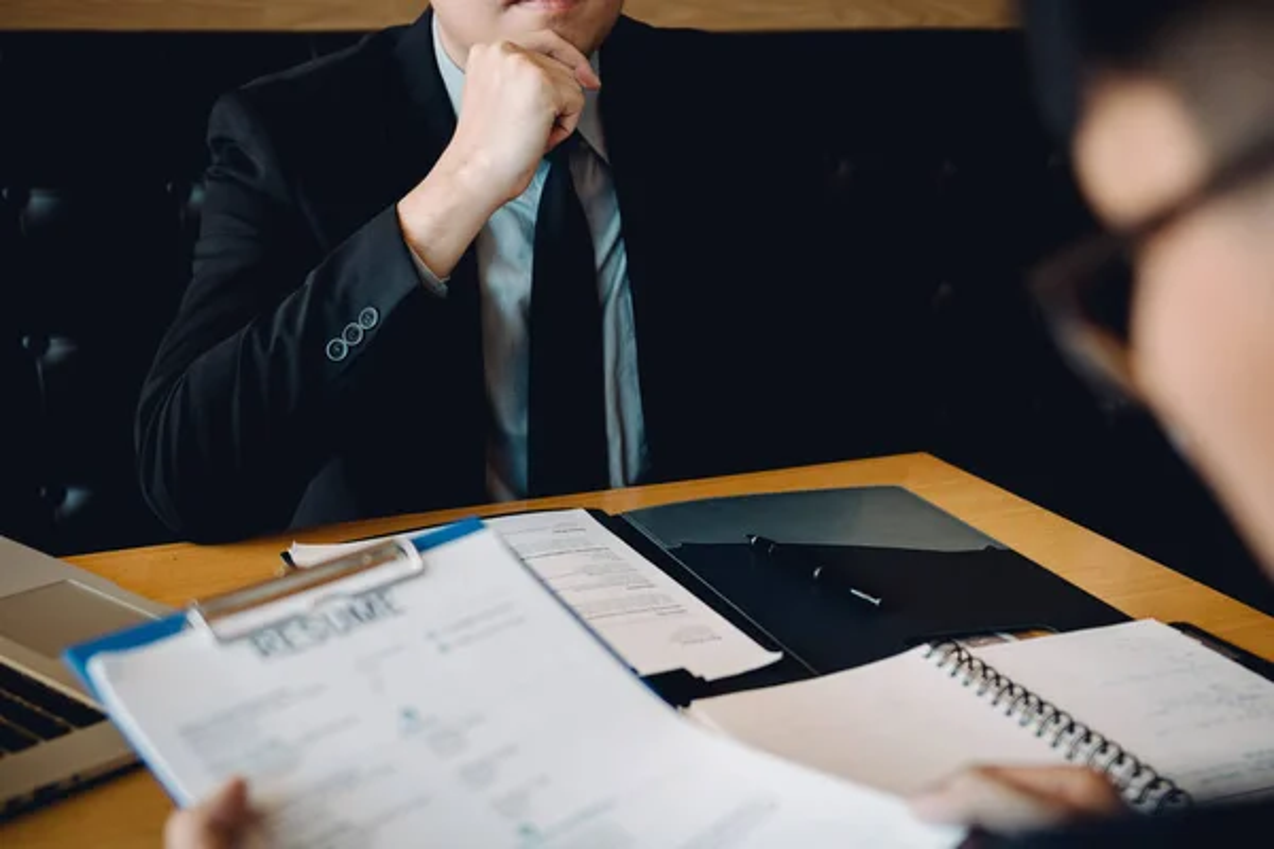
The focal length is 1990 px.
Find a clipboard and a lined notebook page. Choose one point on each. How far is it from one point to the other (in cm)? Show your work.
Clipboard: pixel (323, 576), depth ≈ 100.4 cm
Lined notebook page: pixel (877, 724), depth ≈ 107.3 cm
Difference across the image ≈ 30.0 cm
Depth difference = 107.3 - 100.4 = 6.9 cm
Straight-line distance = √(difference across the image² + depth difference²) = √(30.0² + 6.9²) = 30.8 cm
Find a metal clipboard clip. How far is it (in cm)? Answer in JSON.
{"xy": [300, 582], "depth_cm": 99.9}
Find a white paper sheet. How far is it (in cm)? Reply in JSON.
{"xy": [616, 595], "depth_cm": 122.8}
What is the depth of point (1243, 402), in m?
0.768
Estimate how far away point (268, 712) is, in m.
0.942
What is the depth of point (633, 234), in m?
1.655
